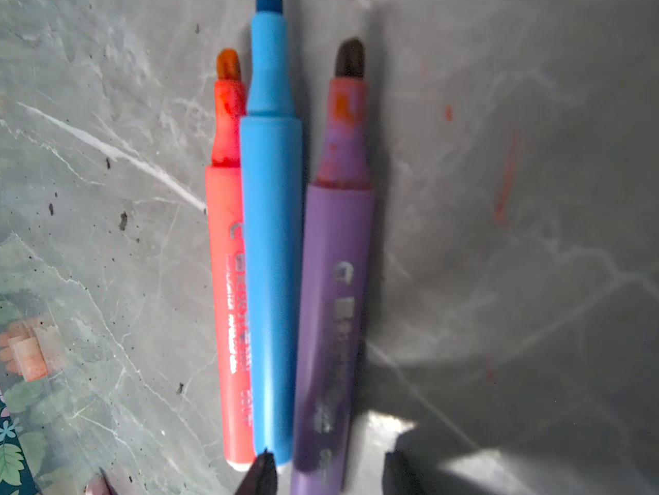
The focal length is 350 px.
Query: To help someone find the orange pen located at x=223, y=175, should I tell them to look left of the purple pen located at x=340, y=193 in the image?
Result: Yes
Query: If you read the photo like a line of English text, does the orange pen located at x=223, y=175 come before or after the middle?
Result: Before
